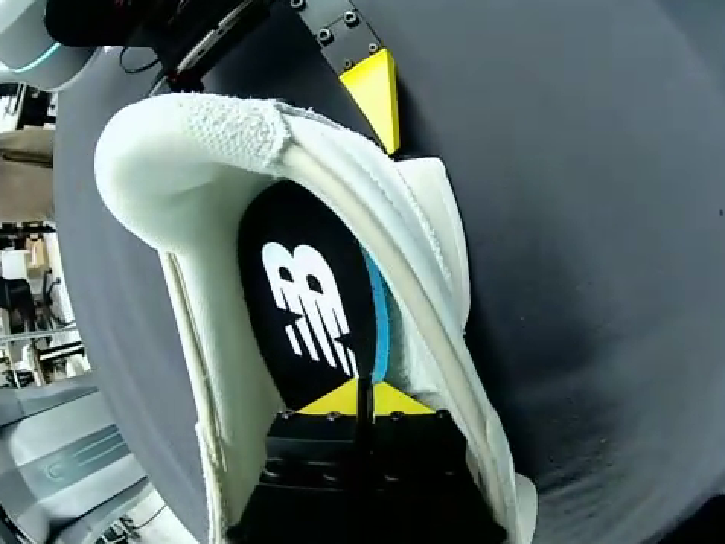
**What's the camera depth reading for point (118, 233)?**
229 mm.

**Need depth of point (605, 339) from the camera.**
115 mm.

**Taking 80 mm as the threshold, is point (465, 174) beyond it from the camera? (Y/N)**
Y.

**How far are point (404, 430) and point (450, 108) from each other?**
130 mm.

**Tell me how much more distant point (450, 108) is than point (466, 377).**
52 mm.

**Is point (404, 430) nearer the camera than point (564, 105), or is it the reverse?**
Point (404, 430).

